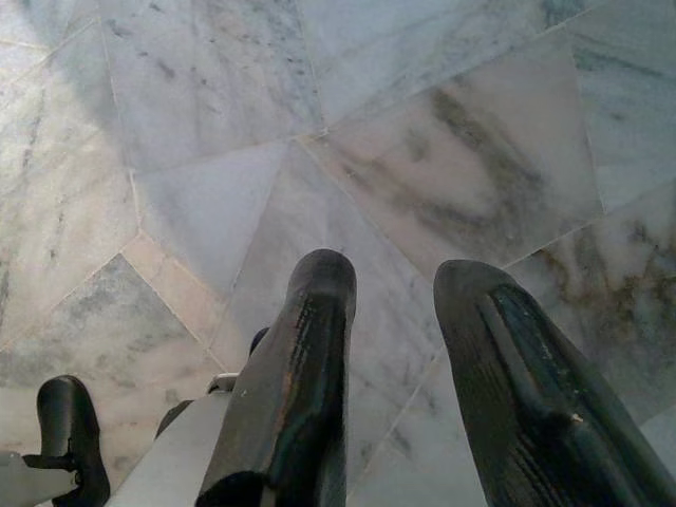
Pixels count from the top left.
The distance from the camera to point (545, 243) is 67.8 centimetres.
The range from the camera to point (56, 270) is 63.0 centimetres.
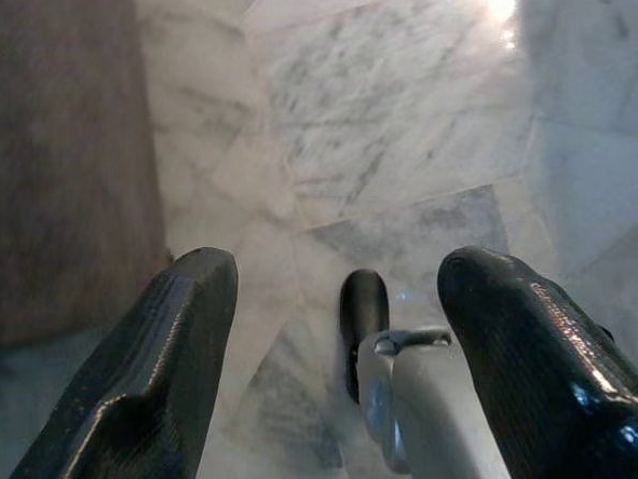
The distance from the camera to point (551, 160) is 65.2 centimetres.
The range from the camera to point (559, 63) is 65.6 centimetres.
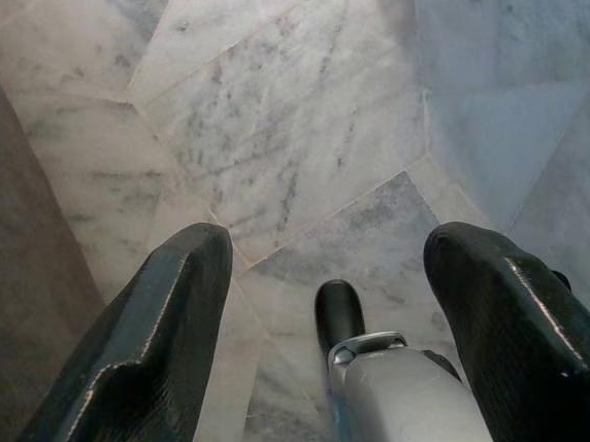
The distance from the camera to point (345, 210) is 65.1 centimetres.
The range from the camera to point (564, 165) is 62.7 centimetres.
